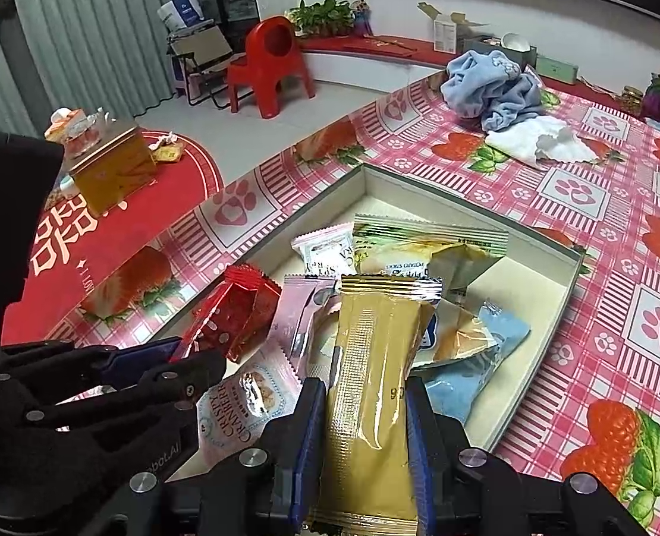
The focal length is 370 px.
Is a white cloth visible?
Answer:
yes
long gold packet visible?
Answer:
yes
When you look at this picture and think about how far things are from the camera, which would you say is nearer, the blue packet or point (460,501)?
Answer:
point (460,501)
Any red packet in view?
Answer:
yes
